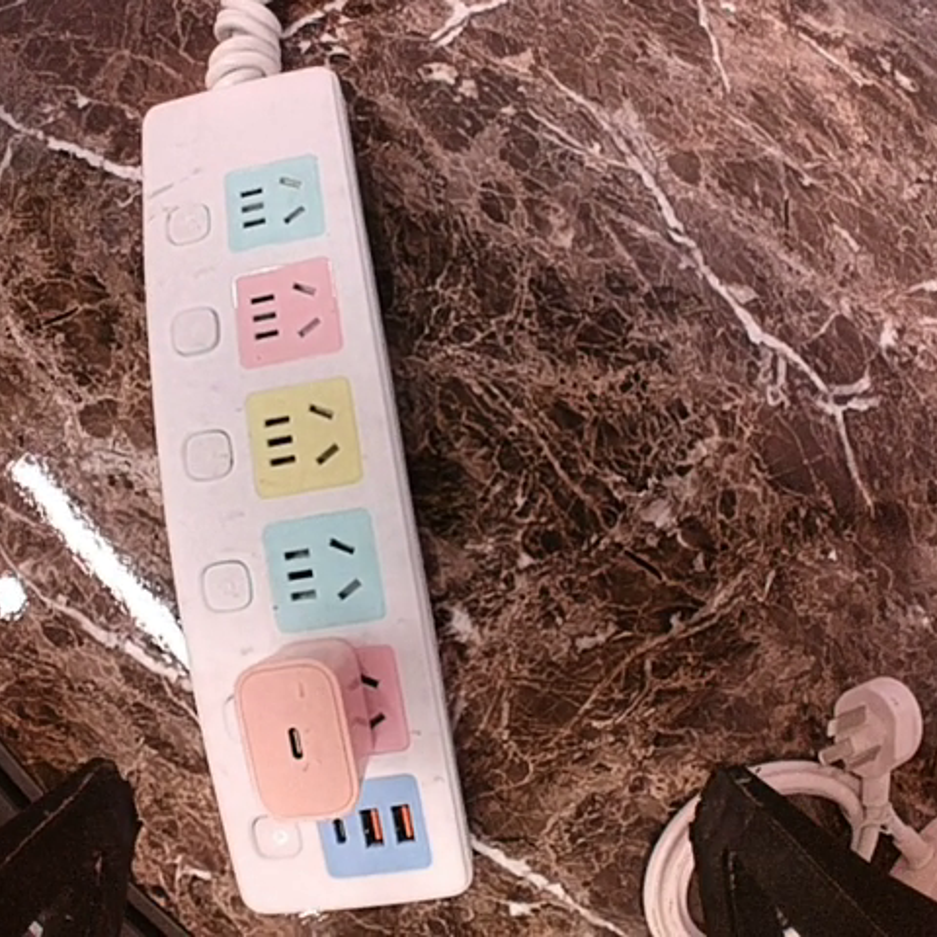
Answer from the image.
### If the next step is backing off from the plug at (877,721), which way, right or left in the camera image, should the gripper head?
left

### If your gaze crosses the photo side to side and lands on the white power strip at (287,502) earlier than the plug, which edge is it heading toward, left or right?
right

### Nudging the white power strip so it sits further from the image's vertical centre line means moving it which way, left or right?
left

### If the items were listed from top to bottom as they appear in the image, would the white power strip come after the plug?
no

